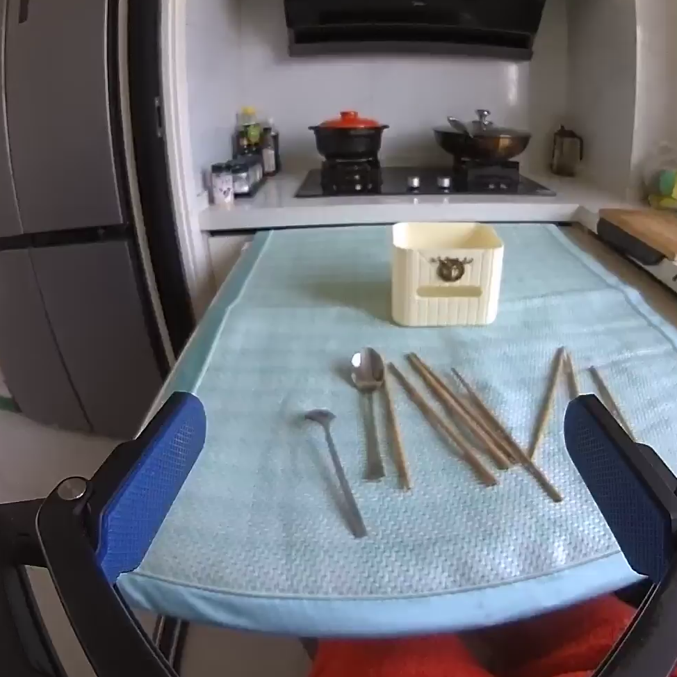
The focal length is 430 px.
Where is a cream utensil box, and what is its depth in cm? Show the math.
Location: (445, 276)
Opposite edges: (392, 274), (500, 274)
Span in pixels = 500 − 392 = 108 px
True span ≈ 15.7 cm
Distance from the camera = focal length × true span ÷ span in pixels = 430 × 15.7 ÷ 108 = 62.5 cm
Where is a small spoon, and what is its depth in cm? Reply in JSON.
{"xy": [322, 418], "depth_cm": 45.9}
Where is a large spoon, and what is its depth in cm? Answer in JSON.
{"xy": [368, 371], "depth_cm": 51.9}
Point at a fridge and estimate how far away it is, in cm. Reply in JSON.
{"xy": [32, 123], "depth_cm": 84.0}
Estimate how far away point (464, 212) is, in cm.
107.7
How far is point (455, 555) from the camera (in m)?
0.292
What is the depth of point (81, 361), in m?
1.134
